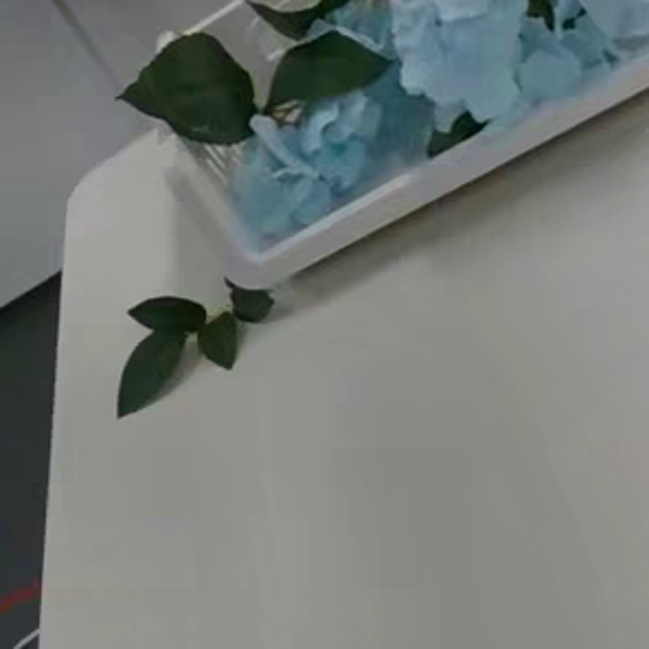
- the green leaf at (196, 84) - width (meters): 0.08
